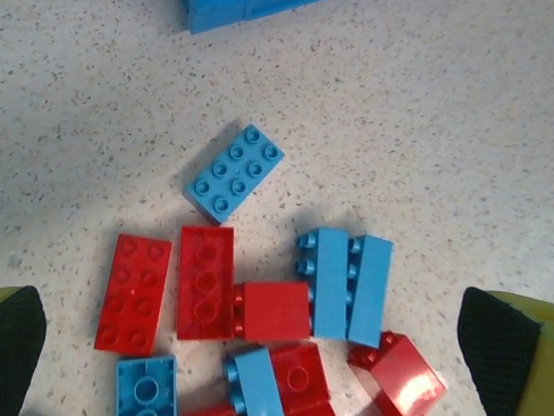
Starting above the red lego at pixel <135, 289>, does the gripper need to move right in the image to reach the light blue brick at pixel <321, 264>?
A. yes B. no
A
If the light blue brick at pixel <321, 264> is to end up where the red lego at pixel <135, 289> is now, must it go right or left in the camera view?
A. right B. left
B
